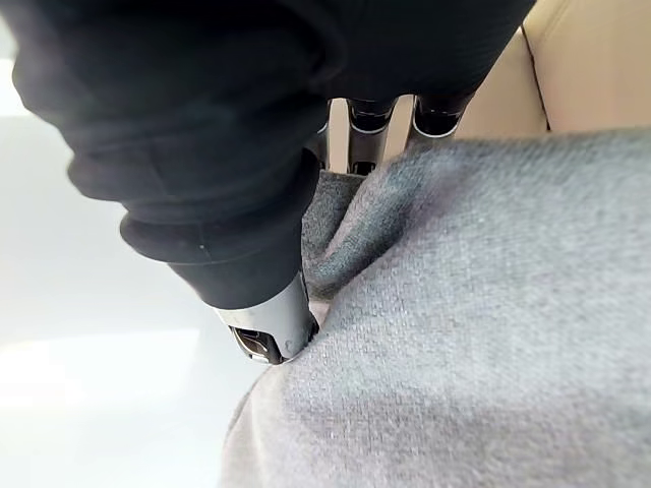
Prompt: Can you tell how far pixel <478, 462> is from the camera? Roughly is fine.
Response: The camera sees pixel <478, 462> at a depth of 75mm.

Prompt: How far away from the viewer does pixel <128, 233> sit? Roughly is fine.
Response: The distance between the lens and pixel <128, 233> is 63mm.

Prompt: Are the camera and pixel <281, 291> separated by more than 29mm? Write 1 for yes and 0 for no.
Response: 1

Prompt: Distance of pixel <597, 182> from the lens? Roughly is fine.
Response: Judging by eye, pixel <597, 182> is 70mm from the camera.

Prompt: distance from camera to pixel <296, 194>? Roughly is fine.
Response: The camera sees pixel <296, 194> at a depth of 65mm.

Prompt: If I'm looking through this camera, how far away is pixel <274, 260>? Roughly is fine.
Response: Pixel <274, 260> is at a depth of 69mm.

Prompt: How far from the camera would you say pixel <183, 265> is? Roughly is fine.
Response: The distance from the camera to pixel <183, 265> is 66mm.

